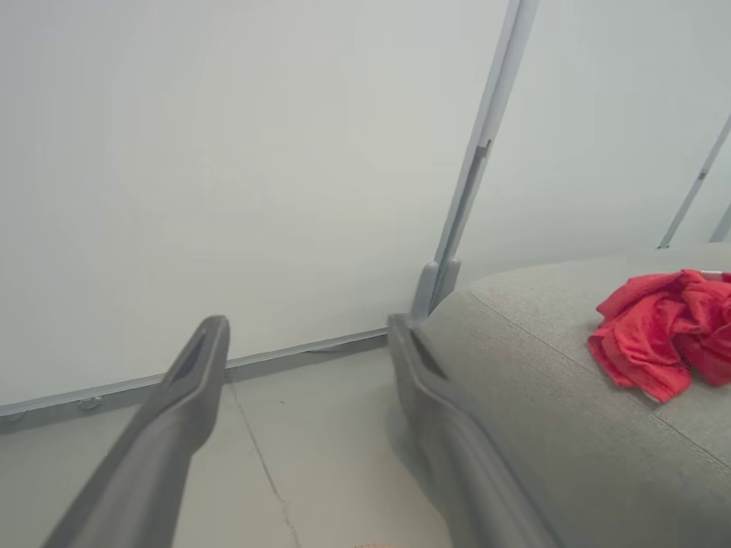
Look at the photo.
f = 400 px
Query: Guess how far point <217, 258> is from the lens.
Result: 62.6 centimetres
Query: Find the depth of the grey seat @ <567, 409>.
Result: 45.1 centimetres
